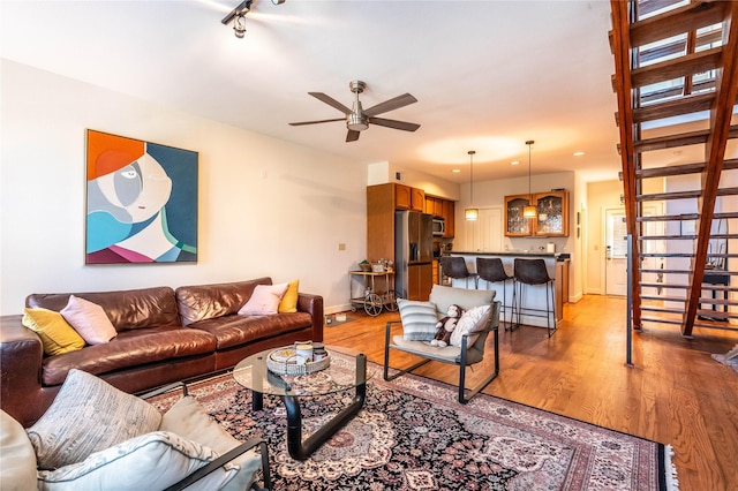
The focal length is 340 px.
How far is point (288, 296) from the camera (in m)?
3.885
